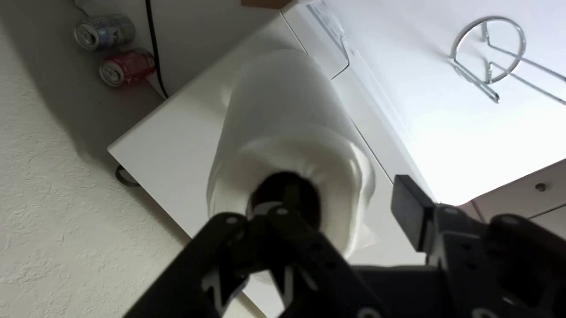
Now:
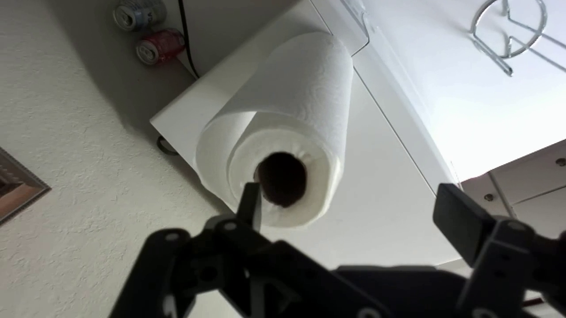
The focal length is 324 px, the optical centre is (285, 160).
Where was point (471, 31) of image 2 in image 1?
[451, 56]
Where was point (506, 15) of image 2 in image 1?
[485, 41]
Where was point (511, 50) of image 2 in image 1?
[492, 76]
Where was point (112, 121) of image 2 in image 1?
[65, 149]
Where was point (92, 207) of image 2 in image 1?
[30, 251]
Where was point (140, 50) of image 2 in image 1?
[103, 71]
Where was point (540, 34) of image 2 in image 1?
[521, 59]
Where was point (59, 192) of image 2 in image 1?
out of view
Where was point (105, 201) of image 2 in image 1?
[48, 242]
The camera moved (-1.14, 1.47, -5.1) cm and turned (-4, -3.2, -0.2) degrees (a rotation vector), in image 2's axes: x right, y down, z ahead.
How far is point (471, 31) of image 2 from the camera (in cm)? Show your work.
In image 1: (451, 56)
Lens distortion: small
Corrected for the turn = (451, 56) rotated by (4, 3.2, 0.2) degrees = (480, 27)
Shift in x = 480 - 471 = 9 px, too small to triangulate
Depth by eye: about 66.2 cm
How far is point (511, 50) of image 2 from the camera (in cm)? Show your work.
In image 1: (492, 76)
Lens distortion: small
Corrected for the turn = (492, 76) rotated by (4, 3.2, 0.2) degrees = (524, 48)
Shift in x = 524 - 511 = 13 px
Pixels from centre = 524 - 285 = 239 px
Depth = (focal length * move right - pixels from centre * move ahead) / shift = (324 * (-1.14) - 239 * (-5.1)) / 13 = (-369.36 - (-1218.9)) / 13 = 849.54 / 13 = 65.3 cm
